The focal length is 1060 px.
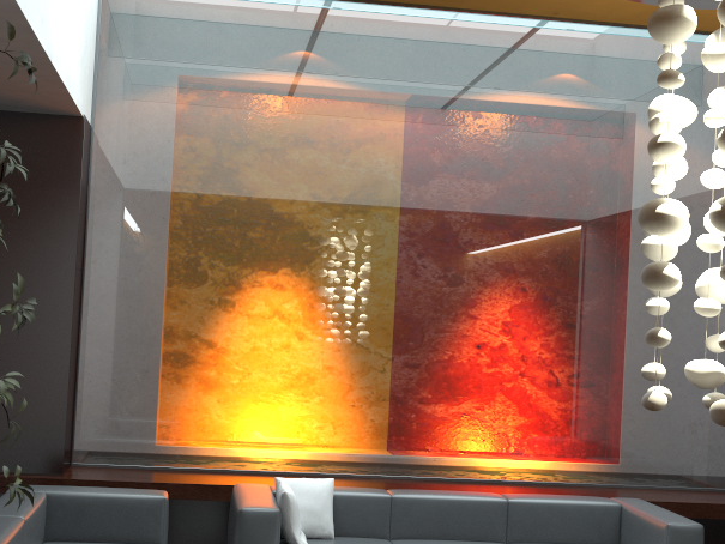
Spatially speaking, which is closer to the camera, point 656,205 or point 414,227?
point 656,205

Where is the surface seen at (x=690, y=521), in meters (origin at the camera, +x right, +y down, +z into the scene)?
(1.93, 1.47, 6.30)

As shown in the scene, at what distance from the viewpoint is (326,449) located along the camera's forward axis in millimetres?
7703

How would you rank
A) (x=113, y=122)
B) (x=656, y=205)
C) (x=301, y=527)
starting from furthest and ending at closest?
1. (x=113, y=122)
2. (x=301, y=527)
3. (x=656, y=205)

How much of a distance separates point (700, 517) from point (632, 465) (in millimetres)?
691

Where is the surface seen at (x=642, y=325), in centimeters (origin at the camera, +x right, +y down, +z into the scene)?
(212, 41, 811)

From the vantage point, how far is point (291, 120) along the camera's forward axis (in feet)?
25.5

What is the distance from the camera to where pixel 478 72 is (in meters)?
8.00

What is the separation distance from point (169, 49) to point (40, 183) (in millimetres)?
1418

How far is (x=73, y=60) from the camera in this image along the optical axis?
21.1 ft

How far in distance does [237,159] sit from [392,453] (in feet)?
7.94

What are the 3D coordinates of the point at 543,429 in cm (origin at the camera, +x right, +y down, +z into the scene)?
(135, 118, 796)

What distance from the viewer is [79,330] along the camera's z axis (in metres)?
7.45

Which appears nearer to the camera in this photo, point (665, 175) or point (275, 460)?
point (665, 175)

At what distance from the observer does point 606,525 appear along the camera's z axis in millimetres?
6865

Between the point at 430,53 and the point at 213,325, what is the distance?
8.44 feet

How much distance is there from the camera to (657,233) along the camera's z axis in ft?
10.7

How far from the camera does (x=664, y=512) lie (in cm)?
656

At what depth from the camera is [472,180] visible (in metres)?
7.95

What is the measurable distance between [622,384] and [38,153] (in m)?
4.54

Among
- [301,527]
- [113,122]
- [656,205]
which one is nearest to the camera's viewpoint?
[656,205]

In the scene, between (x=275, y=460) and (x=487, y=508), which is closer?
(x=487, y=508)

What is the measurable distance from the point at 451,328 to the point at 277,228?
4.86 ft
